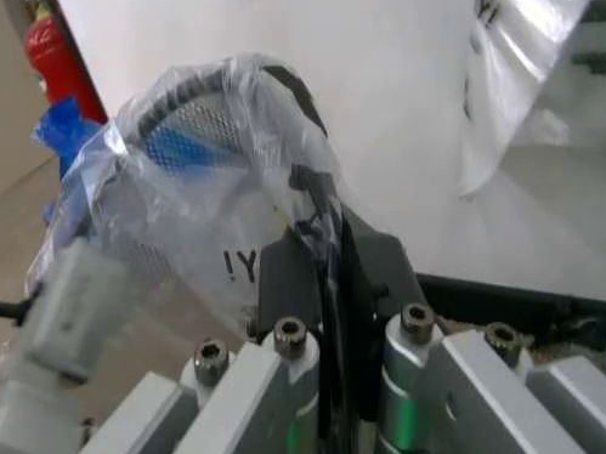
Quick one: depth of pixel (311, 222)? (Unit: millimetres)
116 mm
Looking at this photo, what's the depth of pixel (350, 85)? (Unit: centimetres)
47.2 cm
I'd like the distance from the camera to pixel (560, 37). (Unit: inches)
11.3 in
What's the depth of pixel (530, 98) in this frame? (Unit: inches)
12.3 in
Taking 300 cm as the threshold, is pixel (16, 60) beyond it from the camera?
Nope
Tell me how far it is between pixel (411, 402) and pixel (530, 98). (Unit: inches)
11.3 in
